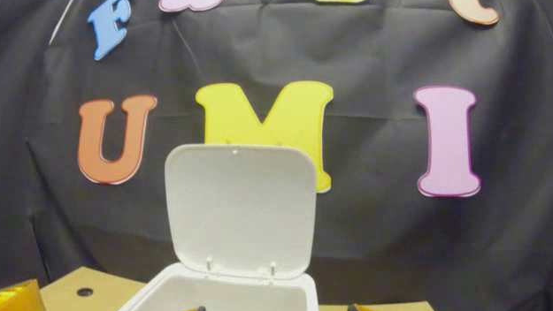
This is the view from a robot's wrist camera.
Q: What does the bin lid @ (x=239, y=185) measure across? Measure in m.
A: Approximately 0.191m
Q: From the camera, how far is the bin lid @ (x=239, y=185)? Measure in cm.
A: Approximately 33.9cm
